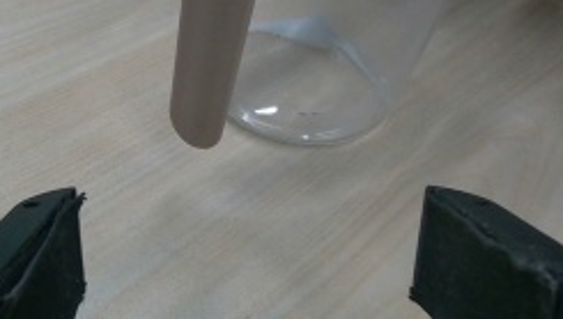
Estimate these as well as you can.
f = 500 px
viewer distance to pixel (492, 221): 0.085 m
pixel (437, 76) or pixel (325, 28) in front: pixel (325, 28)
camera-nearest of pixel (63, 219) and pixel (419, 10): pixel (63, 219)
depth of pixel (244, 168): 0.170 m
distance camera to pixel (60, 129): 0.164 m
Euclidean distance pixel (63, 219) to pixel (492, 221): 0.072 m
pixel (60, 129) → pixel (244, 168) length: 0.065 m
